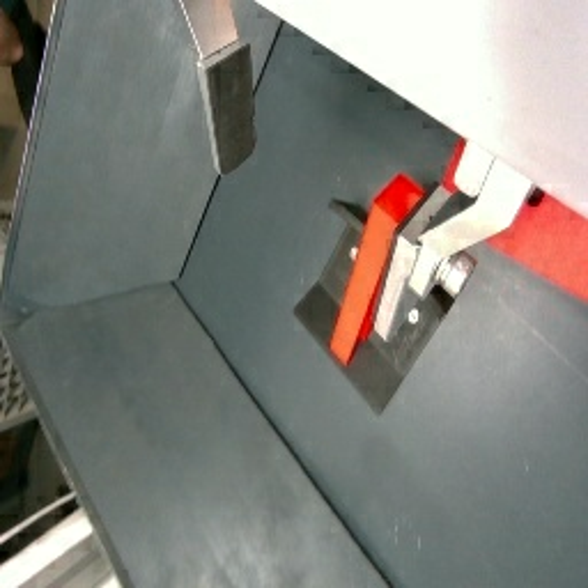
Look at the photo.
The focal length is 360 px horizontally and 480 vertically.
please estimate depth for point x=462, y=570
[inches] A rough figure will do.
about 14 in
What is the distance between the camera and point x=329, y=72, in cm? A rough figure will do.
about 38 cm
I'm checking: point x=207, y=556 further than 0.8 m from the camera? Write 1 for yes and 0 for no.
0
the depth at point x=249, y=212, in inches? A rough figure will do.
about 18 in
